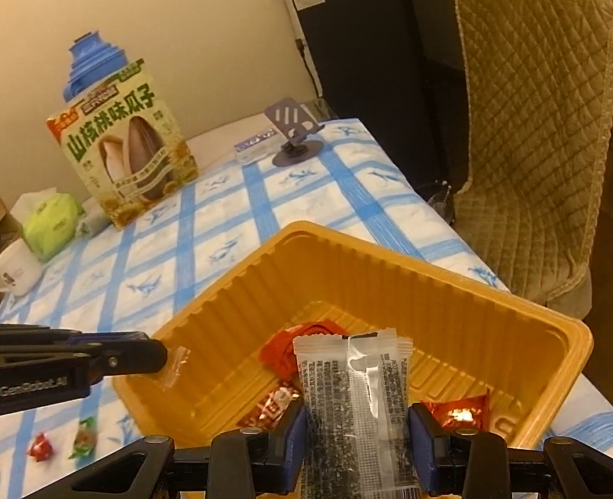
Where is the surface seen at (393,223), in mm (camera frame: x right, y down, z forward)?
(91, -28, 452)

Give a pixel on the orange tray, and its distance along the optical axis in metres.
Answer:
[562, 366], 0.190 metres

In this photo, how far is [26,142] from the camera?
127.9 cm

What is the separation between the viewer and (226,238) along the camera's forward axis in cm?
55.6

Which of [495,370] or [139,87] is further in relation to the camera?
[139,87]

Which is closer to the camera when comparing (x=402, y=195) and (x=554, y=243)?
(x=402, y=195)

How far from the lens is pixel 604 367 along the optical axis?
3.113ft

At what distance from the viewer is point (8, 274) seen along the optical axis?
67.9 cm

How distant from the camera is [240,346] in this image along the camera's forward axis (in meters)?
0.36

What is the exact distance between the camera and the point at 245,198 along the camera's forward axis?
0.63m

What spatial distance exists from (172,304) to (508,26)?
75.4 cm

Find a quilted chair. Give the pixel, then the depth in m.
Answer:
(539, 140), 0.735 m

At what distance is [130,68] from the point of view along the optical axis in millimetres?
645

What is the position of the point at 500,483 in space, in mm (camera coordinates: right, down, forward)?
(35, 42, 64)

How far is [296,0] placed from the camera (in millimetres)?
949

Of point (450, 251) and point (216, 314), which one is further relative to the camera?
point (450, 251)

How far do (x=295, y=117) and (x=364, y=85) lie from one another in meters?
0.50

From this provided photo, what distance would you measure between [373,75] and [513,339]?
97.0 centimetres

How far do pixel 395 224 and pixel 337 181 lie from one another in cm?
14.7
